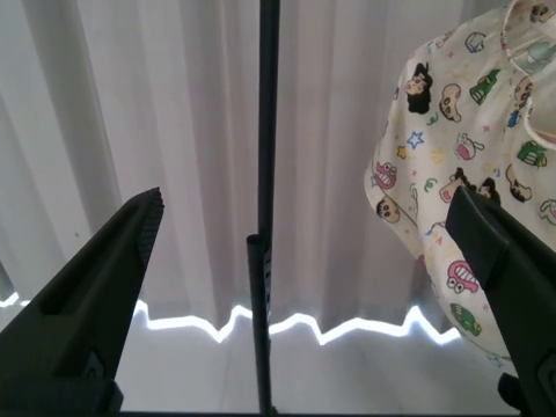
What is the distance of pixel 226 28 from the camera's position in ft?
2.770

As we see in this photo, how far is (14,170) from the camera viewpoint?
1020 millimetres

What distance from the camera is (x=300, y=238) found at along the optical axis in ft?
3.928

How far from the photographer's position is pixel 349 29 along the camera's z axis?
2.758 ft

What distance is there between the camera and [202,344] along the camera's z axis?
1257 mm

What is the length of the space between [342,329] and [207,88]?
0.898 metres

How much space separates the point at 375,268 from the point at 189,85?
784 mm

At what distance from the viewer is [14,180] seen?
103.2 centimetres

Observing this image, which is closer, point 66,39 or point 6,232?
point 66,39

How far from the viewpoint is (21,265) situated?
1.178 meters

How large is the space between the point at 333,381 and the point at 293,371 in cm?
12.3

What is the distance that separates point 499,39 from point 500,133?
11.0 centimetres

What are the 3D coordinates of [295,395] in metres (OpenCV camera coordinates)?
(0.050, 0.552, 1.113)

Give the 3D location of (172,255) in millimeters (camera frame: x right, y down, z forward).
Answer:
(-346, 151, 1218)

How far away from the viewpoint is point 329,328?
1306 mm

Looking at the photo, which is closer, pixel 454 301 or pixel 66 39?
pixel 454 301

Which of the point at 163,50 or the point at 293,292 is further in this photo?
the point at 293,292

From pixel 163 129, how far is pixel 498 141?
76.3 cm

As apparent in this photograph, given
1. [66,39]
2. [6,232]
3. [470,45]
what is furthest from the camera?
[6,232]

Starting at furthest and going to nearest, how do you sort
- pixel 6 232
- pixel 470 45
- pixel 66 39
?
pixel 6 232
pixel 66 39
pixel 470 45

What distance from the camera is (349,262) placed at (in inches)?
48.39

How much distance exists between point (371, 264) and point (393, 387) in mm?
371

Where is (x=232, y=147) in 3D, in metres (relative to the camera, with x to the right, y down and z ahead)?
(-0.127, -0.166, 1.028)
